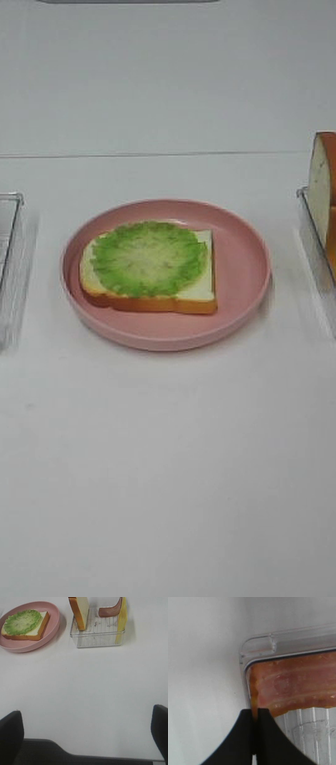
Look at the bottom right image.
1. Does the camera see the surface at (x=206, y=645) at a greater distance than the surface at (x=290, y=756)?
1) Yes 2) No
1
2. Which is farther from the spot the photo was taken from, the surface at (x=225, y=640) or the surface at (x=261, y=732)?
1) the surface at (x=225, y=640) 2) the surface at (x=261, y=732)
1
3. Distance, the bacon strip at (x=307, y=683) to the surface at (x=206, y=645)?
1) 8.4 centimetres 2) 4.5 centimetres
1
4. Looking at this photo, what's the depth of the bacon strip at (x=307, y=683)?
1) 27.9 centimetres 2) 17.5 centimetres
2
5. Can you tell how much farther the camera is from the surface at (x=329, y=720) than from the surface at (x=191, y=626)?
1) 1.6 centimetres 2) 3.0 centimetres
2
